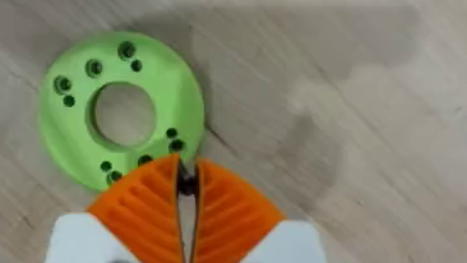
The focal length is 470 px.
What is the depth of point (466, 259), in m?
0.289
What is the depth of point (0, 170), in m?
0.271
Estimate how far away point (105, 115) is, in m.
0.264
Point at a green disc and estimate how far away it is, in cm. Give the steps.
Location: (121, 56)
Endpoints: (41, 132), (195, 82)
Apparent span = √((195 - 41)² + (132 - 82)²) = 162 px
Physical span ≈ 8.6 cm
Distance from the camera = focal length · physical span / apparent span = 470 · 8.6 / 162 = 25.0 cm
